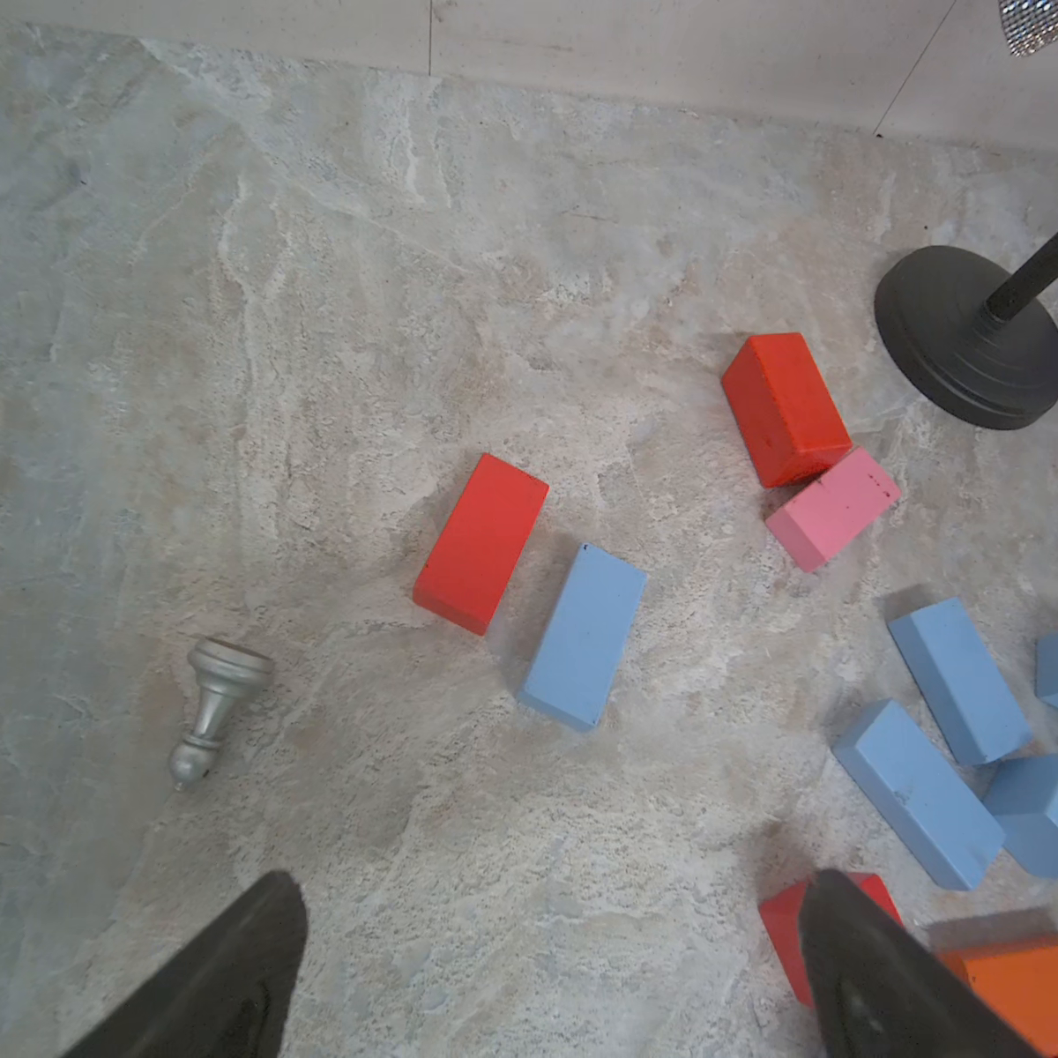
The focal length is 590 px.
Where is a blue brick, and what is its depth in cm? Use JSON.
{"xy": [900, 769], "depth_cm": 21.3}
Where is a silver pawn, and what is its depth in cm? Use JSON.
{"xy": [236, 670], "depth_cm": 17.3}
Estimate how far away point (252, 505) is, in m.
0.214
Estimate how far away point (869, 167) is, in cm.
37.8
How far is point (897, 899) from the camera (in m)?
0.209
